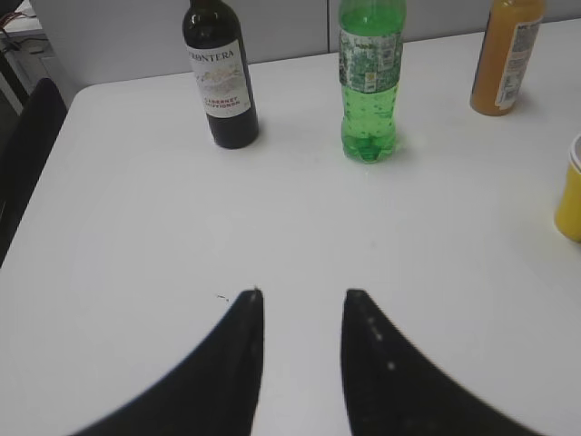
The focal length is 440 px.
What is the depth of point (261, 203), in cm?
49.1
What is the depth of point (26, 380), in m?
0.37
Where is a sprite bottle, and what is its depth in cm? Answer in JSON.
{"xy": [372, 23], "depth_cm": 40.5}
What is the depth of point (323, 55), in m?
0.71
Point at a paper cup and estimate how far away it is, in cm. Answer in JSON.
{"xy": [567, 218], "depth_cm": 41.7}
